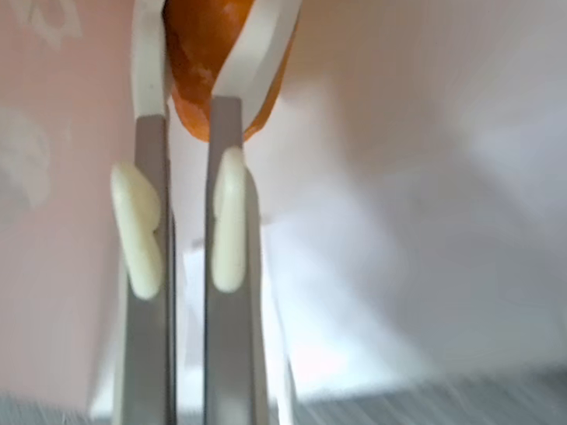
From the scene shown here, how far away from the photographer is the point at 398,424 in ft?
0.568

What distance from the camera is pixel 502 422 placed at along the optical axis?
159 millimetres

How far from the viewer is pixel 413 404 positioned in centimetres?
17.2

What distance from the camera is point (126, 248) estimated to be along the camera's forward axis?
7.7 centimetres
